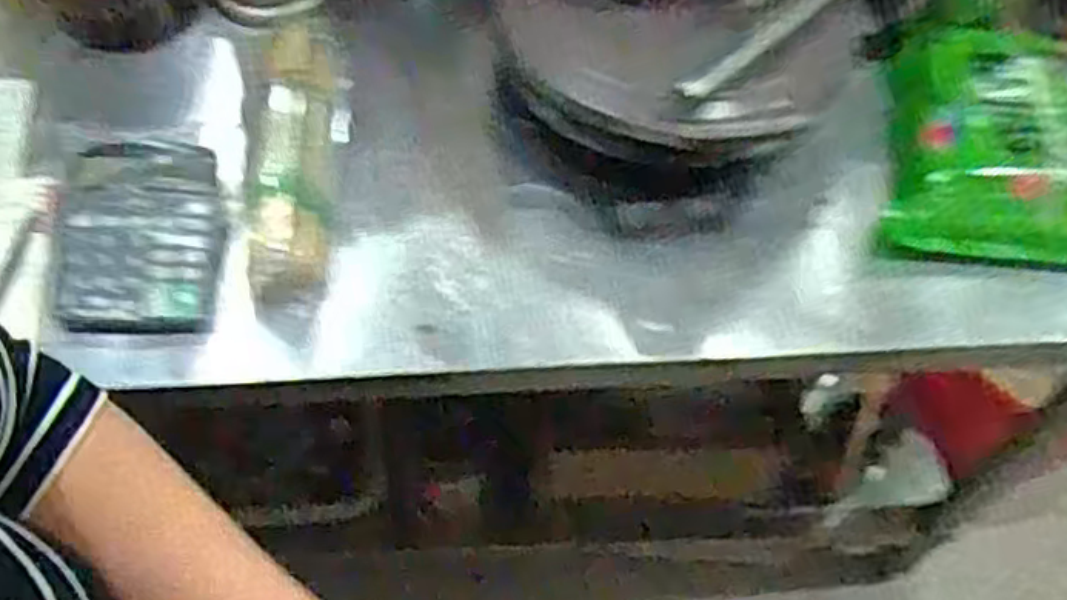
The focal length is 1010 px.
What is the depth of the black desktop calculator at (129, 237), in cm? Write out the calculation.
Endpoints: (140, 139), (140, 335)
Physical span ~ 15.1 cm
Apparent span = 335 - 139 = 196 px
Distance from the camera = focal length * physical span / apparent span = 1010 * 15.1 / 196 = 77.8 cm
